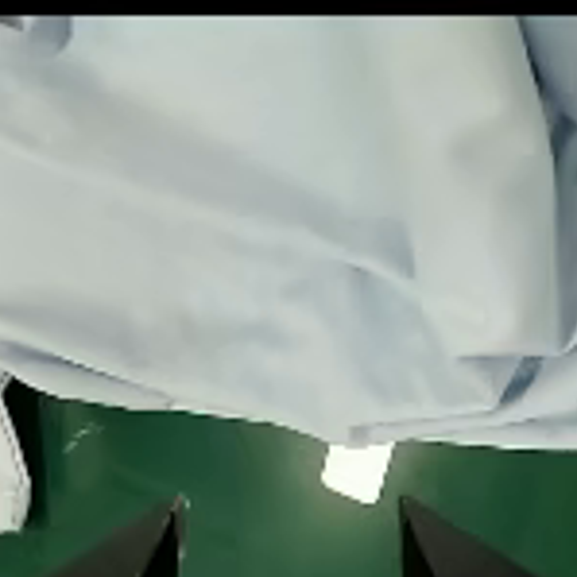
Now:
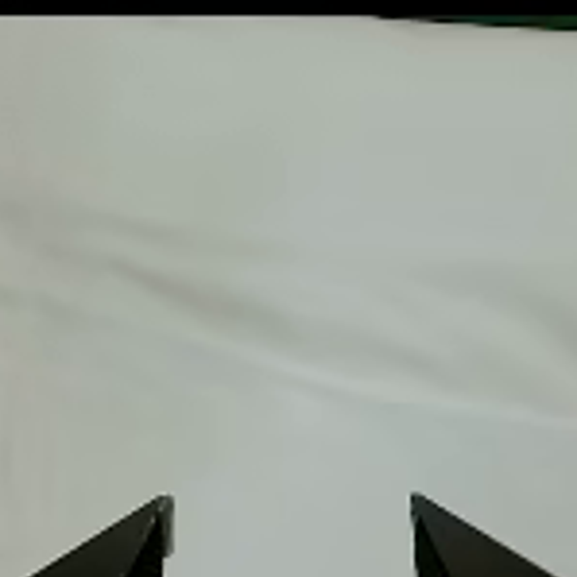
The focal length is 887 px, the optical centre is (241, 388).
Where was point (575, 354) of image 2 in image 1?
out of view
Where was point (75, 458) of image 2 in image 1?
[245, 390]
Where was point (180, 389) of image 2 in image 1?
[391, 326]
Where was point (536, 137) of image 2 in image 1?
out of view
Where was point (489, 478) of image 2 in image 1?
out of view
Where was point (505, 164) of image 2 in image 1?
out of view
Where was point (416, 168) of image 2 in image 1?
out of view
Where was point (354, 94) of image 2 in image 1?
out of view
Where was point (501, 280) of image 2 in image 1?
out of view
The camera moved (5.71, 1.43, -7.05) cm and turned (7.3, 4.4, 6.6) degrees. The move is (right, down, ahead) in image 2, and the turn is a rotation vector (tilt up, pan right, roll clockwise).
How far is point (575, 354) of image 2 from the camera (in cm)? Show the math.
In image 1: out of view, so can't triangulate
Estimated depth ≈ 33.3 cm
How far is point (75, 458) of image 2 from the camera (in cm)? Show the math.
In image 1: (245, 390)
Lens distortion: small
With the camera's turn undone = (245, 390) rotated by (-7.3, -4.4, -6.6) degrees = (183, 507)
Disparity in x = 183 − 75 = 108 px
Pixels from centre = 183 − 241 = -58 px
Depth = (focal length × move right − pixels from centre × move ahead) ÷ disparity = (887 × 5.71 − (-58) × (-7.05)) ÷ 108 = (5064.77 − 408.9) ÷ 108 = 4655.87 ÷ 108 = 43.1 cm
